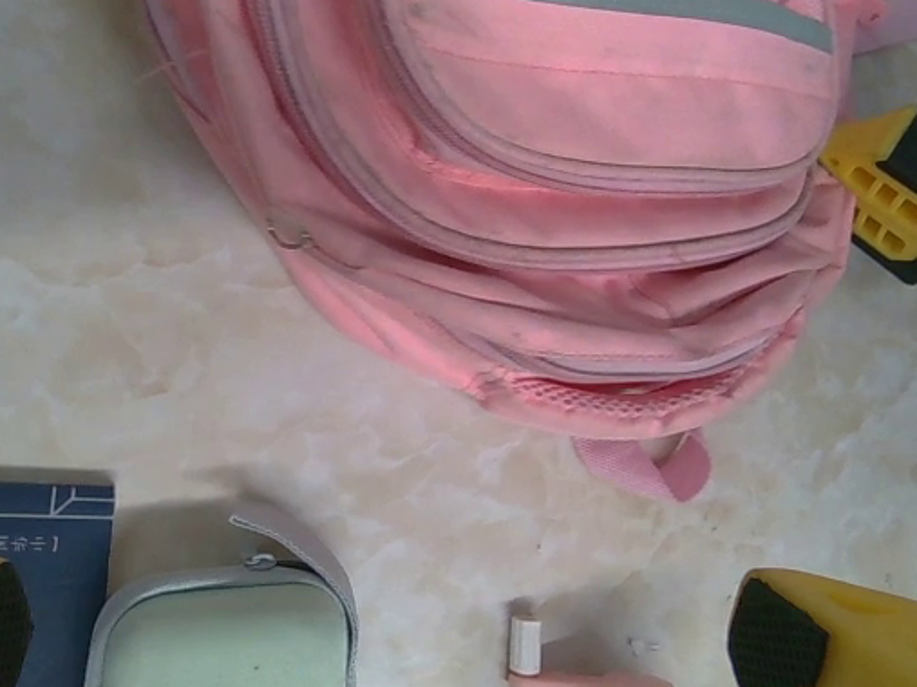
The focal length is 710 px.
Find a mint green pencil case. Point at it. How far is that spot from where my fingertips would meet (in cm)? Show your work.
Where the fingertips would meet: pixel (377, 600), depth: about 9.4 cm
Mint green pencil case: pixel (221, 668), depth: about 20.0 cm
Ahead = object depth - fingertip depth = 20.0 - 9.4 = 10.6 cm
Right of the fingertips: about -4.3 cm
Down from the fingertips: about 5.8 cm
Straight-line distance = sqrt(ahead^2 + right^2 + down^2) = sqrt(10.6^2 + (-4.3)^2 + 5.8^2) = 12.8 cm
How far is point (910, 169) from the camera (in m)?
0.281
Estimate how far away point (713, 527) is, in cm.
31.5
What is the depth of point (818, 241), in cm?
28.7
